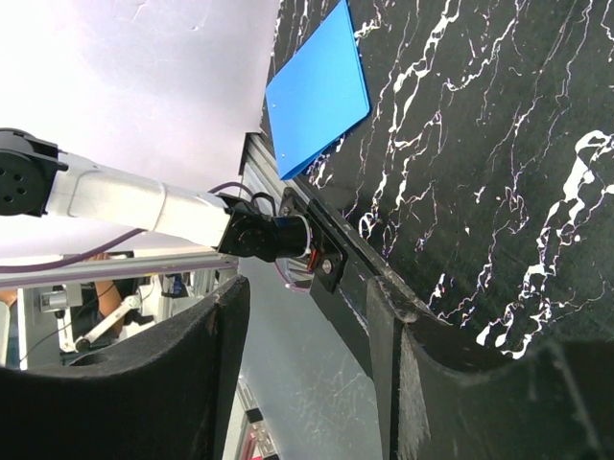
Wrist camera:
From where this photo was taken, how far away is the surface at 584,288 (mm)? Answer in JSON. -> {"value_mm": 282}
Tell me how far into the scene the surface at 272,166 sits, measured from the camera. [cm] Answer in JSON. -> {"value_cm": 75}
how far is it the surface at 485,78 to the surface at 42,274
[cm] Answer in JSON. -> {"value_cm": 81}
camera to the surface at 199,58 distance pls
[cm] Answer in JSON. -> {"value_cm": 71}
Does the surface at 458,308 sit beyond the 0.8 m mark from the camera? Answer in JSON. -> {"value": false}
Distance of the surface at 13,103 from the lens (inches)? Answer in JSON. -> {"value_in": 26}
